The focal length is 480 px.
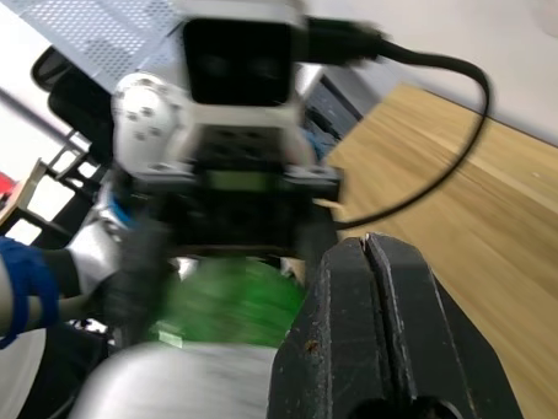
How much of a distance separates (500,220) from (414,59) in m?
0.293

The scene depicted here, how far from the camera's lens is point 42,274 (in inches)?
13.63

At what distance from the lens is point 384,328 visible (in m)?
0.069

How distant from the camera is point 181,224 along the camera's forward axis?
18.3cm

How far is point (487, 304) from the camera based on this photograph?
388mm

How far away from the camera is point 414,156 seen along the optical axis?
1.928 ft

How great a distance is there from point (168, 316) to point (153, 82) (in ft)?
0.580

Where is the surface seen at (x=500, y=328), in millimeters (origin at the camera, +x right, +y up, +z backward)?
(176, -95, -366)

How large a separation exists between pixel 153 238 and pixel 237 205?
0.121 feet

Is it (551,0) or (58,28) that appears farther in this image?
(58,28)

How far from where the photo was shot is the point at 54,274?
354 millimetres

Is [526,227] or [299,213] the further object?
[526,227]

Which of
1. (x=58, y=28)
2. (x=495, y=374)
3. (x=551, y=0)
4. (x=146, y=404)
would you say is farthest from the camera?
(x=58, y=28)

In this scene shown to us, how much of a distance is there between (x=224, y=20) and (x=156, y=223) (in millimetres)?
72

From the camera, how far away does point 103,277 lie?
36.6cm

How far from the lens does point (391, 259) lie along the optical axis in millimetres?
79

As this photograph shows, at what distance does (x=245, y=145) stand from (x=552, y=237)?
1.024 ft

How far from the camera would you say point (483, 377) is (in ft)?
0.204

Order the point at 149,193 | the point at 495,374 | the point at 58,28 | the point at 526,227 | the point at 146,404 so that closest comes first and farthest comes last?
the point at 495,374 < the point at 146,404 < the point at 149,193 < the point at 526,227 < the point at 58,28

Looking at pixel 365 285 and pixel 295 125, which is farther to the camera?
pixel 295 125

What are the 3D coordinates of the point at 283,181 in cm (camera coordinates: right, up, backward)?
(0.2, 1.1, -18.7)

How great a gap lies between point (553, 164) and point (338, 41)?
0.347 meters

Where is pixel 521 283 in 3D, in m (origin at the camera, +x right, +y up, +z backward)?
(0.200, -0.061, -0.377)
